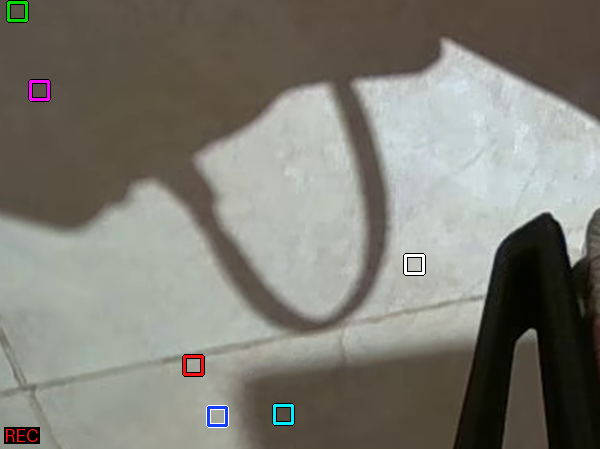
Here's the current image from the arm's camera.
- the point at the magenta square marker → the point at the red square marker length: 114 millimetres.
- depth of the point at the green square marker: 327 millimetres.
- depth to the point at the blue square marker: 394 millimetres.
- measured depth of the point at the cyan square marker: 394 millimetres.
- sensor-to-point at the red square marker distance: 384 millimetres.
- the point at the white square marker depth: 367 millimetres.
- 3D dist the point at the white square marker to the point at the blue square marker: 100 millimetres.
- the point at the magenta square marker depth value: 338 millimetres.
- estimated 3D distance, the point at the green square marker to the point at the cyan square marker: 174 millimetres.
